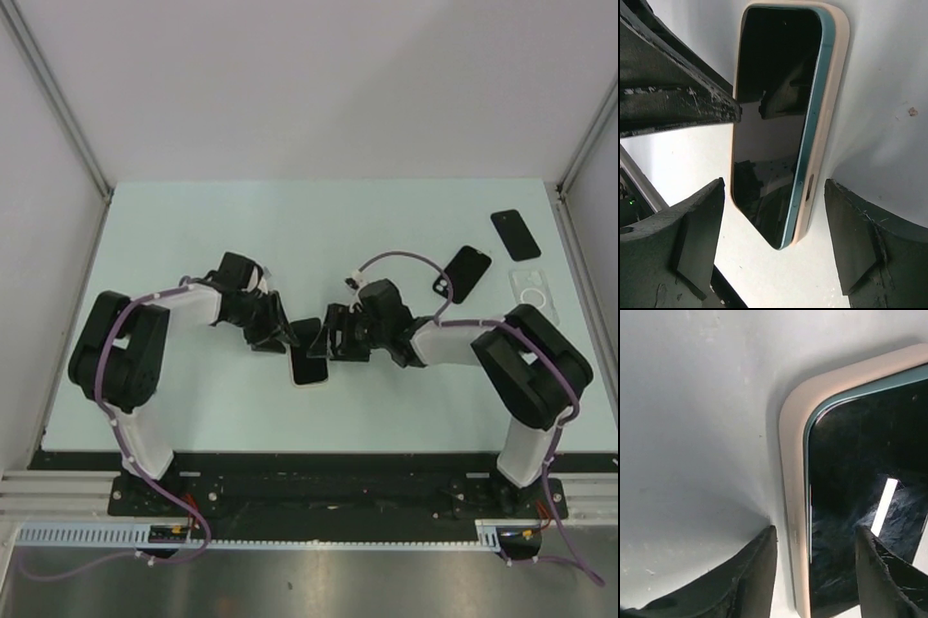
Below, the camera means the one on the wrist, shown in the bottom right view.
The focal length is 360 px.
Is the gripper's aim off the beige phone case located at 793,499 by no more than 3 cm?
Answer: yep
